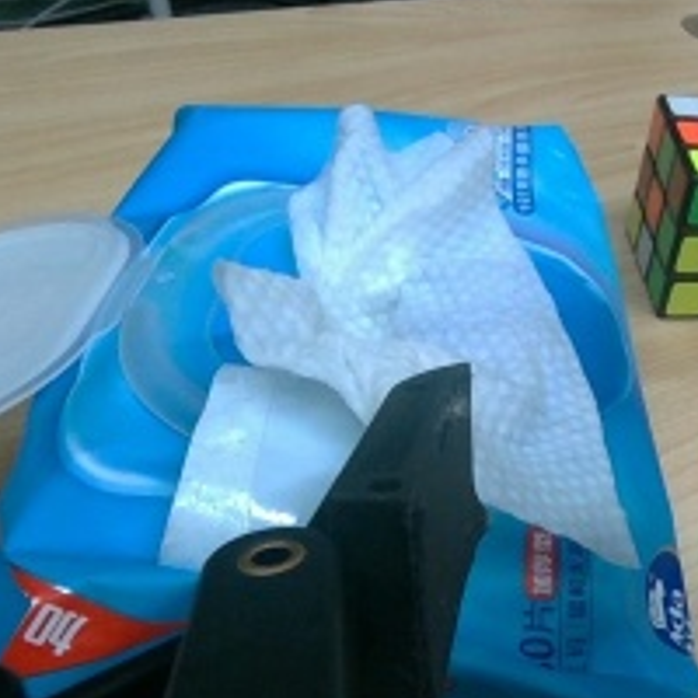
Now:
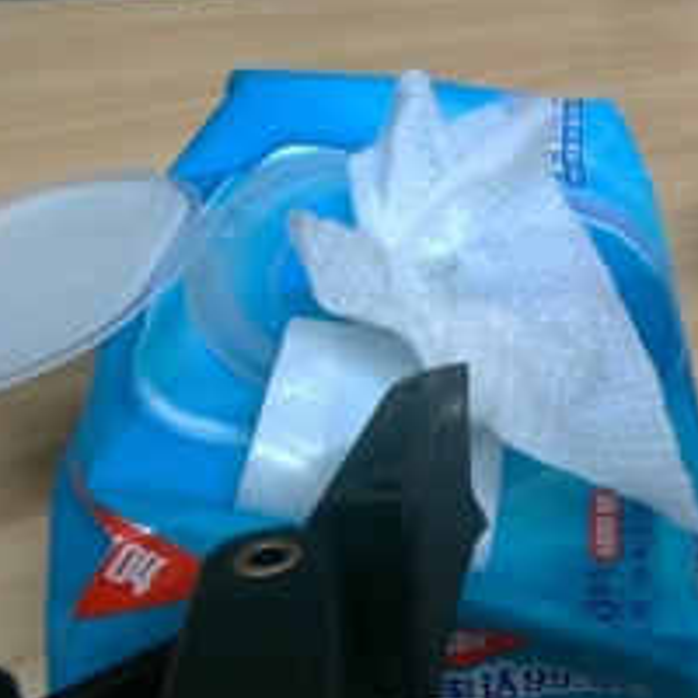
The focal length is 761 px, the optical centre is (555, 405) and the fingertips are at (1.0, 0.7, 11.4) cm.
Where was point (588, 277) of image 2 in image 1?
[530, 308]
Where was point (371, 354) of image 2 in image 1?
[299, 401]
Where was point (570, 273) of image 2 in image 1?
[512, 306]
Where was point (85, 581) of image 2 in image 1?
[5, 642]
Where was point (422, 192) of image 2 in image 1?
[363, 228]
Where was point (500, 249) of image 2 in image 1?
[442, 283]
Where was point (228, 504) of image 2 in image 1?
[151, 561]
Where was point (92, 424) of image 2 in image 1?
[18, 480]
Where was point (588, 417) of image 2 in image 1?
[521, 453]
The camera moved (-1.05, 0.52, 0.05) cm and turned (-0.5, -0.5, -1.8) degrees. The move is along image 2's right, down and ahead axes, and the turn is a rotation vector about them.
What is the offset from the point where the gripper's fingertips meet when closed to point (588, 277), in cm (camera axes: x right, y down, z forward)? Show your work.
Same point in image 1: (530, 308)
Lens distortion: small
With the camera's turn undone = (530, 308) rotated by (0.5, 0.5, 1.8) degrees = (540, 301)
Shift in x = 540 − 588 = -48 px
Pixels from centre = 540 − 555 = -15 px
Depth = (focal length × move right − pixels from centre × move ahead) ÷ shift = (761 × (-1.05) − (-15) × 0.05) ÷ (-48) = (-799.05 − (-0.75)) ÷ (-48) = -798.3 ÷ (-48) = 16.6 cm
Right of the camera = (x − centre x) × depth ÷ focal length = (588 − 555) × 16.6 ÷ 761 = 0.7 cm
Down from the camera = (y − centre y) × depth ÷ focal length = (277 − 405) × 16.6 ÷ 761 = -2.8 cm
From the fingertips = (right, down, depth) − fingertips = (0.7, -2.8, 16.6) − (1.0, 0.7, 11.4) = (-0.3, -3.5, 5.2) cm
If I closed now, would that point be between the fingertips? no
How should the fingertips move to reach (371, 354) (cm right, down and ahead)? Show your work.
Same point in image 1: (299, 401)
Lens distortion: small
With the camera's turn undone = (299, 401) rotated by (0.5, 0.5, 1.8) degrees = (307, 386)
Shift in x = 307 − 371 = -64 px
Pixels from centre = 307 − 555 = -248 px
Depth = (focal length × move right − pixels from centre × move ahead) ÷ shift = (761 × (-1.05) − (-248) × 0.05) ÷ (-64) = (-799.05 − (-12.4)) ÷ (-64) = -786.65 ÷ (-64) = 12.3 cm
Right of the camera = (x − centre x) × depth ÷ focal length = (371 − 555) × 12.3 ÷ 761 = -3.0 cm
Down from the camera = (y − centre y) × depth ÷ focal length = (354 − 405) × 12.3 ÷ 761 = -0.8 cm
From the fingertips = (right, down, depth) − fingertips = (-3.0, -0.8, 12.3) − (1.0, 0.7, 11.4) = (-4.0, -1.5, 0.9) cm
If I closed now, would that point be between the fingertips? maybe
